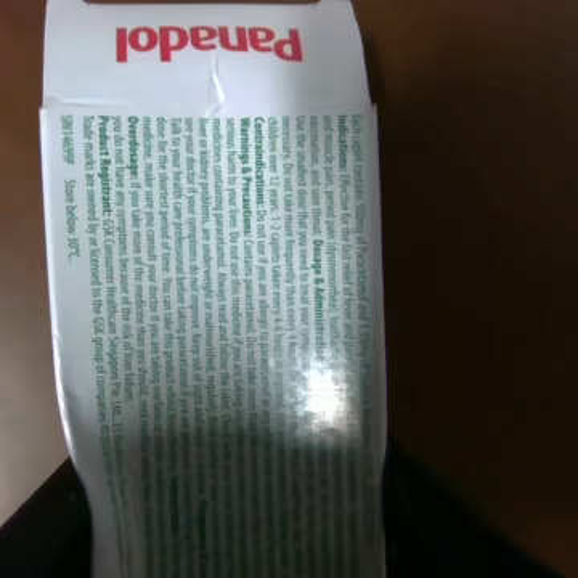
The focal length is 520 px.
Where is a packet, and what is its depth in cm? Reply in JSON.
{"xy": [207, 119], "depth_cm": 7.5}
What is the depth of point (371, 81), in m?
0.115
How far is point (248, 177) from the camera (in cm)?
7.5
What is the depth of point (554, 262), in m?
0.119
